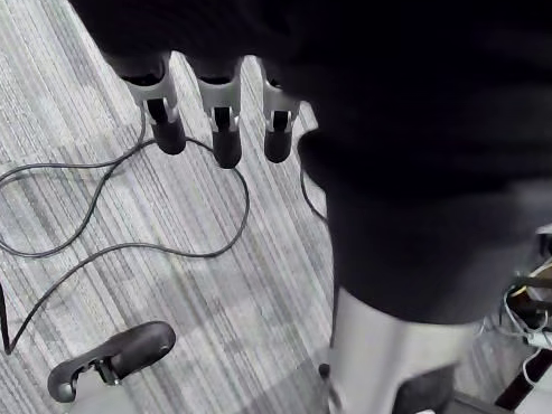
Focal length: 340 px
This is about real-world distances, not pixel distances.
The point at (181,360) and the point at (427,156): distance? 67.5 centimeters.
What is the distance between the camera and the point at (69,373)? 51.5 centimeters.
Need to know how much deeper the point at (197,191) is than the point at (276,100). 53.4 centimeters.
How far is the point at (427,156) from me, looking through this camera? 4.7 centimeters.
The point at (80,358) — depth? 54.0 centimeters.
